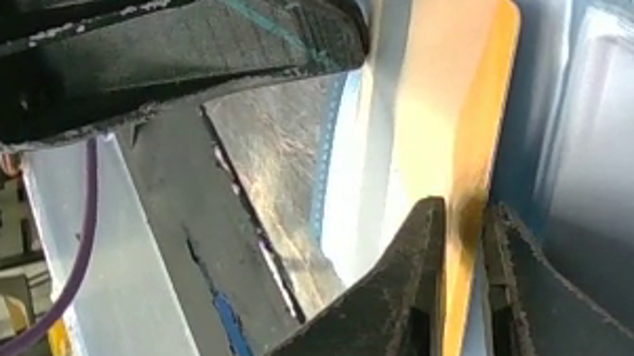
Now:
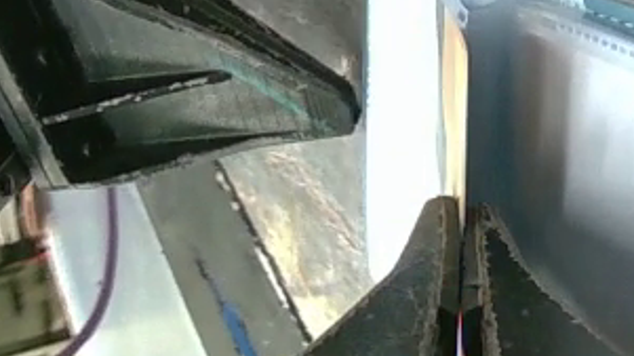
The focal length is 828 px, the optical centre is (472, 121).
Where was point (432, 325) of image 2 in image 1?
on the gripper
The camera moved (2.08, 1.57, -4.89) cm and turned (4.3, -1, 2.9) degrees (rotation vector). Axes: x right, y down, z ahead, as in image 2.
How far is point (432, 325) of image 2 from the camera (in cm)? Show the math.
Match in image 1: it moves with the camera, so can't triangulate
Depth ≈ 9.0 cm
